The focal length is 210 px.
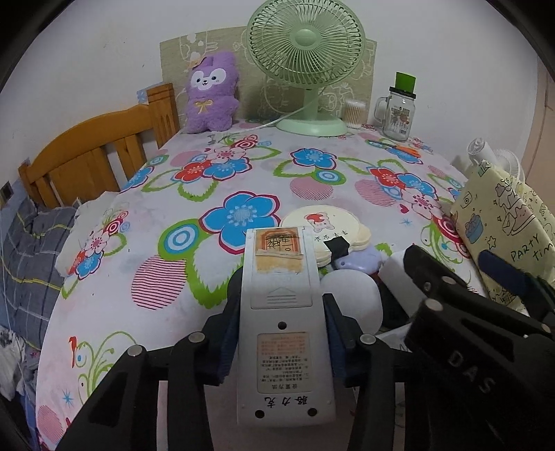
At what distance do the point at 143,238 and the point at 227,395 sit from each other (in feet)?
0.57

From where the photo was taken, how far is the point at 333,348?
8.3cm

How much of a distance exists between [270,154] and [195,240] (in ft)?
0.67

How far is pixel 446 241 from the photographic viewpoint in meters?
0.19

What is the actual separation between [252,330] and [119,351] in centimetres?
11.6

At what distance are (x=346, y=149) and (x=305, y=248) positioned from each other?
305 millimetres

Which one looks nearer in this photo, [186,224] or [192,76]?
[186,224]

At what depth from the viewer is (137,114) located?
0.42 m

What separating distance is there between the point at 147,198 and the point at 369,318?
0.29 metres

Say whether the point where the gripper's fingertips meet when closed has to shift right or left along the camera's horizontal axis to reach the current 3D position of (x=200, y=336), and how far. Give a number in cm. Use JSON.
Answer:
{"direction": "left", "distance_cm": 3.2}

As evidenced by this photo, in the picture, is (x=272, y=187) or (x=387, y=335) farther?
(x=272, y=187)

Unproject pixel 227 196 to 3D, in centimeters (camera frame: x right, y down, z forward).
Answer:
(-6.2, -5.4, 24.2)

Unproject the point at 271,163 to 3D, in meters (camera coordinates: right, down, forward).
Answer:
(-0.013, -0.118, 0.304)

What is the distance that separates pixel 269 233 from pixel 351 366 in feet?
0.32

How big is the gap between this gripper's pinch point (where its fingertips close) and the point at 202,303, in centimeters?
6.1

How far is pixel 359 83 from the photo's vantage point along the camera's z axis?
44.9cm

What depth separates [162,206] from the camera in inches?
9.14

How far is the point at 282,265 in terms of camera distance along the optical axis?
12.3cm

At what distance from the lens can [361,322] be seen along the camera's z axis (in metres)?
0.12

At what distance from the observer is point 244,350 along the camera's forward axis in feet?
0.29

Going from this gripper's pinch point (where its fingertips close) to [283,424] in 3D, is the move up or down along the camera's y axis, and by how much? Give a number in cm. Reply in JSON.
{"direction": "down", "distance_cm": 4.2}

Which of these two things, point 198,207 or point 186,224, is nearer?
point 186,224

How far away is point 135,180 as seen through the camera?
0.937 ft

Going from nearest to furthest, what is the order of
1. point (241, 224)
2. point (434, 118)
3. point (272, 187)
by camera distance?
point (241, 224), point (272, 187), point (434, 118)

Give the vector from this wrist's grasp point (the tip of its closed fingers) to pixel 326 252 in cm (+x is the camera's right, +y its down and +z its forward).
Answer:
(3.5, -2.8, 2.6)

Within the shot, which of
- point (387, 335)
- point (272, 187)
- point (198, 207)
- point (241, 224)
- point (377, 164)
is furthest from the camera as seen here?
point (377, 164)

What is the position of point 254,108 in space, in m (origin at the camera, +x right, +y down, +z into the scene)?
(-0.069, -0.369, 0.498)
